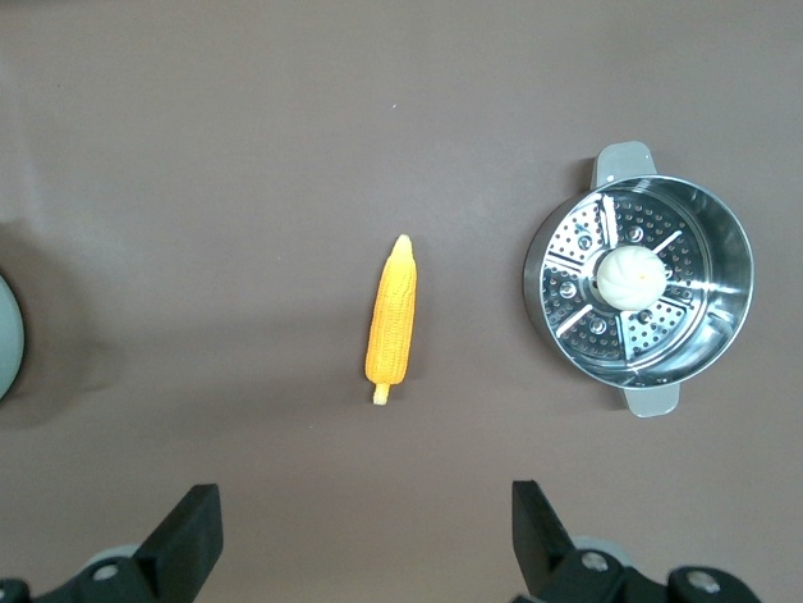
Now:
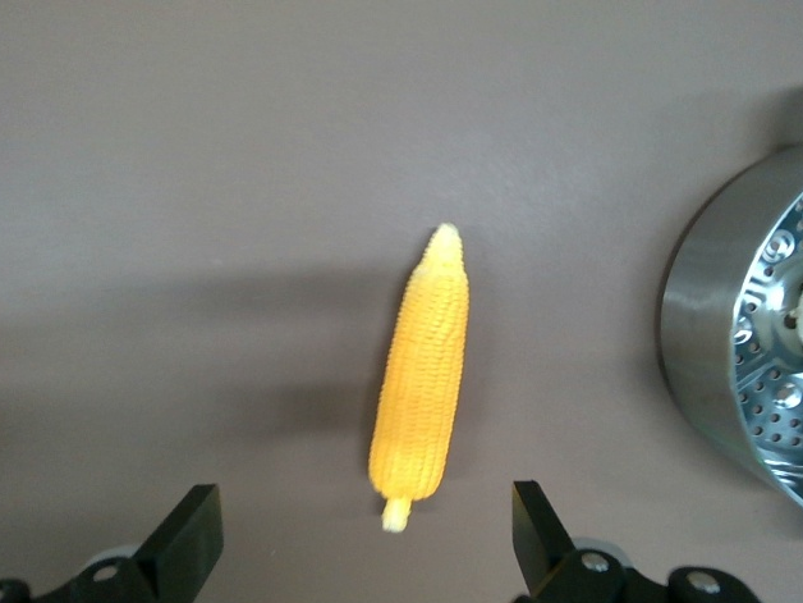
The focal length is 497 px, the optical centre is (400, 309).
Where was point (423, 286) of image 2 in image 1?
[392, 267]
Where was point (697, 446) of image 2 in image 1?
[551, 357]
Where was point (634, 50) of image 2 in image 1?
[501, 141]
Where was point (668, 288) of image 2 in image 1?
[525, 267]
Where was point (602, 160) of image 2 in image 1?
[487, 198]
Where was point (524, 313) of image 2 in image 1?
[449, 282]
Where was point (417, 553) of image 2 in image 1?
[394, 424]
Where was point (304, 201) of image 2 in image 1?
[327, 224]
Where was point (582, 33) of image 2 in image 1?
[473, 133]
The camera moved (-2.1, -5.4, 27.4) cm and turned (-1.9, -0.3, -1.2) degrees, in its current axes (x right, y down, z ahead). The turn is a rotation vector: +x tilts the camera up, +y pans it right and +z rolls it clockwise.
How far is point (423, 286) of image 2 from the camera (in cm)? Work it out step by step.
Same point in image 1: (392, 267)
Lens distortion: small
With the camera's turn undone = (392, 267) rotated by (1.9, 0.3, 1.2) degrees = (396, 250)
Shift in y = 250 - 286 = -36 px
Pixels from centre = 250 - 309 = -59 px
Depth = (focal length × move down - pixels from centre × move ahead) / shift = (497 × (-5.4) - (-59) × 27.4) / (-36) = (-2683.8 - (-1616.6)) / (-36) = -1067.2 / (-36) = 29.6 cm
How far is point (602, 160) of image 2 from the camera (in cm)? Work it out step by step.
Same point in image 1: (487, 198)
Lens distortion: small
With the camera's turn undone = (487, 198) rotated by (1.9, 0.3, 1.2) degrees = (493, 182)
Shift in x = 493 - 602 = -109 px
Pixels from centre = 493 - 400 = 93 px
Depth = (focal length × move right - pixels from centre × move ahead) / shift = (497 × (-2.1) - 93 × 27.4) / (-109) = (-1043.7 - 2548.2) / (-109) = -3591.9 / (-109) = 33.0 cm
